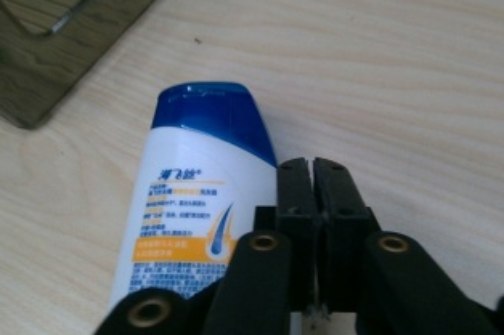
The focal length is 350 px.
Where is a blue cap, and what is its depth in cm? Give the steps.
Location: (211, 108)
Opposite edges: (159, 94), (265, 128)
Apparent span = √((265 − 159)² + (128 − 94)²) = 111 px
True span ≈ 4.5 cm
Distance = focal length × true span ÷ apparent span = 350 × 4.5 ÷ 111 = 14.2 cm
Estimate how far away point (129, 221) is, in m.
0.117
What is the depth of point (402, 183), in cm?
14.3
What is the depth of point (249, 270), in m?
0.062
